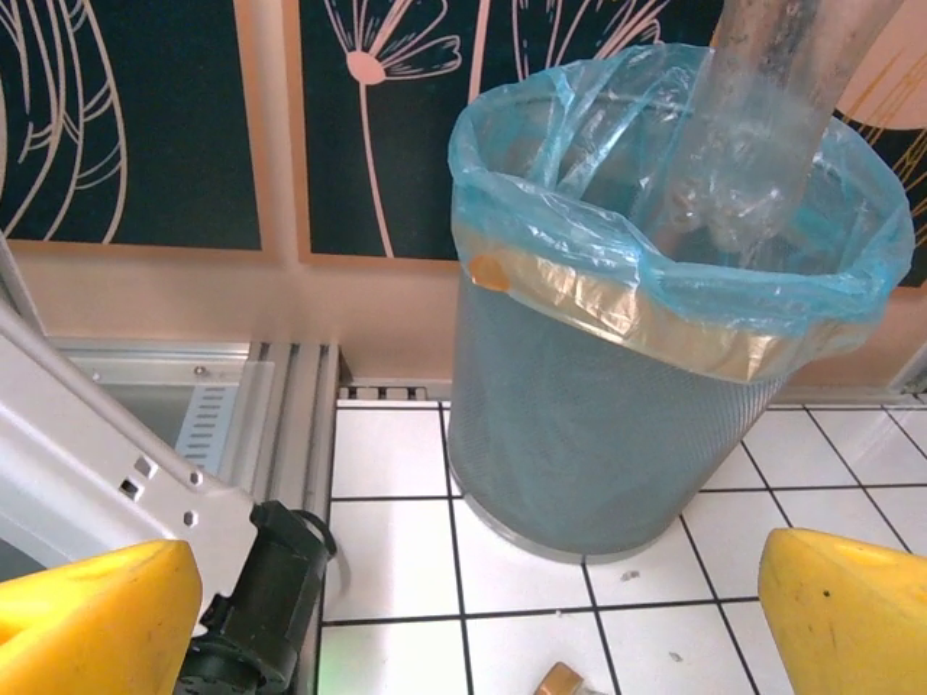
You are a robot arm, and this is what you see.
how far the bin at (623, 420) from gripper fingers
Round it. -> 0.24 m
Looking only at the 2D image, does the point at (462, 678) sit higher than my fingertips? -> no
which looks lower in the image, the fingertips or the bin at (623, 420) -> the fingertips
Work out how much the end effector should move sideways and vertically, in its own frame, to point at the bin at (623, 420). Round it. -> right: 0.09 m, down: 0.10 m
